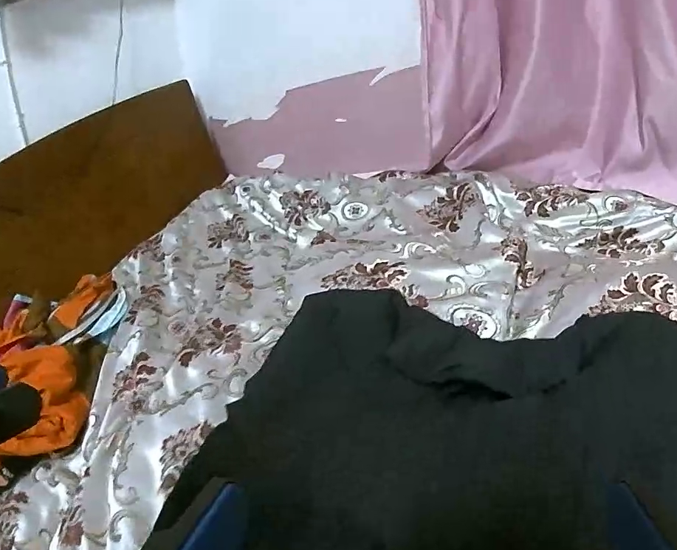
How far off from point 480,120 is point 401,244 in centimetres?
56.1

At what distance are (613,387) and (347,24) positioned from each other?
1240 millimetres

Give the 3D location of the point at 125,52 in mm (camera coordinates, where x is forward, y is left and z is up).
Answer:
(1276, 731, 760)

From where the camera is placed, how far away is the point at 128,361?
83.1 cm

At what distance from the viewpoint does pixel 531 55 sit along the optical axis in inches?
37.74

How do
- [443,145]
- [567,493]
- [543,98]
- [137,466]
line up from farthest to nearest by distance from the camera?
[443,145] > [543,98] > [137,466] > [567,493]

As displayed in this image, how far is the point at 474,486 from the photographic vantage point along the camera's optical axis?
36.6cm

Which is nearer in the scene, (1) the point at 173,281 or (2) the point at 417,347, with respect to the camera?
(2) the point at 417,347

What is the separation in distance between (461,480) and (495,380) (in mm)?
144

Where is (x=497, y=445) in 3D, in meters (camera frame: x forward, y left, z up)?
(0.401, -0.153, -0.164)

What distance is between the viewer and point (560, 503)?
0.320 meters

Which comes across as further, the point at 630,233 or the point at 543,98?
the point at 543,98

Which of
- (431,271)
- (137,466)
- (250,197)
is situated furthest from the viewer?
(250,197)

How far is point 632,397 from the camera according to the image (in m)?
0.372

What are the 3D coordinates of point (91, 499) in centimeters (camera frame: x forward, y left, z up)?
(46.1, 32.5, -25.6)

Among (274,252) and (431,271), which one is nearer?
(431,271)

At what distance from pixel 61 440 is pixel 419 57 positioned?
1242 mm

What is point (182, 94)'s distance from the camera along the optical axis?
4.786 ft

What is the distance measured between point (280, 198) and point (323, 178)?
138 millimetres

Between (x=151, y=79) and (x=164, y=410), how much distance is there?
4.140 feet

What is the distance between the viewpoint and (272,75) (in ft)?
4.686

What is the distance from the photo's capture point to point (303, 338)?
575 millimetres

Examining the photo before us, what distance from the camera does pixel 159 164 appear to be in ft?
4.497
